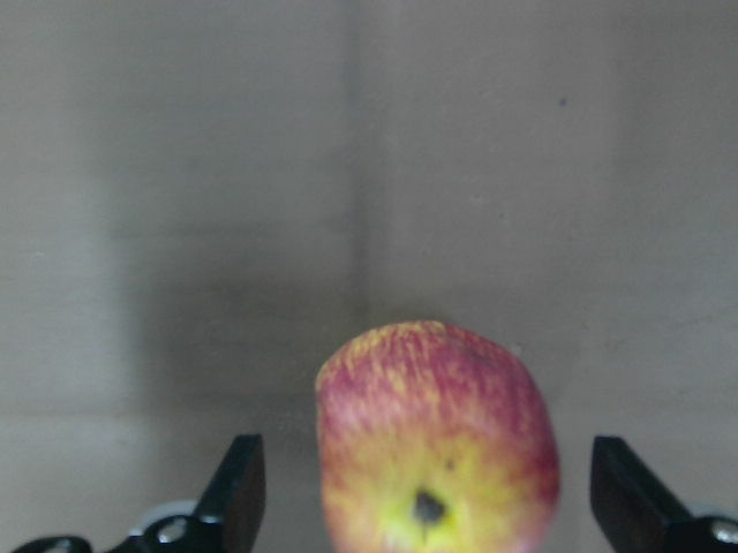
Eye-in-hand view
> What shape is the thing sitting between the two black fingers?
It is roundish, with slightly flattened sides.
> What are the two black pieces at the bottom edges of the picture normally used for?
Gripping and picking up objects
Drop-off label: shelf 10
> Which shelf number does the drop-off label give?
The drop-off label gives shelf 10.
> How far do you reckon the spot at (570, 475) is from the apple located at (438, 438)?
91 mm
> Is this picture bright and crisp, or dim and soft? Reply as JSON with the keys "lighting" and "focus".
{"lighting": "dim", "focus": "soft"}
